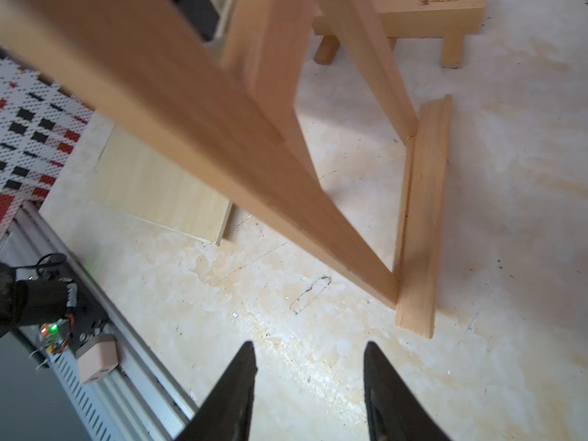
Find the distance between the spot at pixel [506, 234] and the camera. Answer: 21.9 cm
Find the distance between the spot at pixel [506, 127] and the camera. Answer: 23.7 cm
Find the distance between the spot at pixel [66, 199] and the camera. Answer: 52.4 cm
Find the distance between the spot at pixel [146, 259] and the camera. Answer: 39.5 cm
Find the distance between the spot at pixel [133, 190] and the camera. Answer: 40.8 cm
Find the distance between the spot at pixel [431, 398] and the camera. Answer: 21.7 cm
